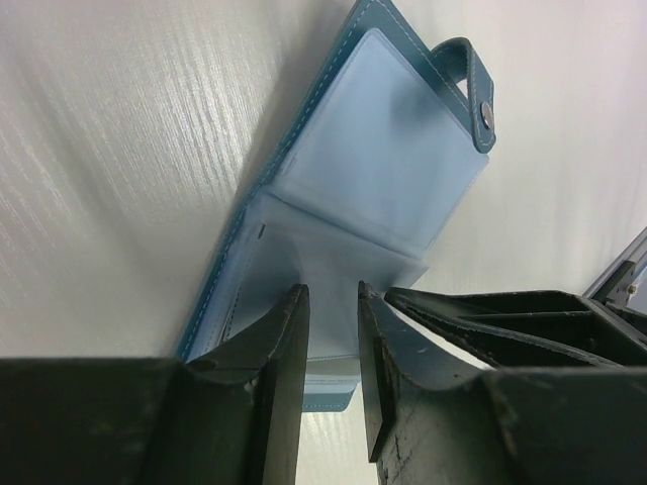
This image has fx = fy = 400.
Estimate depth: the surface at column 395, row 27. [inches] 5
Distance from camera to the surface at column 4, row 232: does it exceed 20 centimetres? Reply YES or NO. NO.
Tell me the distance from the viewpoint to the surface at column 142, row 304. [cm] 12
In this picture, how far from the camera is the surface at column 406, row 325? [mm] 101
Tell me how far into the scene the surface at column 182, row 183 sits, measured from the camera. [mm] 122
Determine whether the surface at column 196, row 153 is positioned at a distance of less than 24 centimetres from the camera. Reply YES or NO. YES.
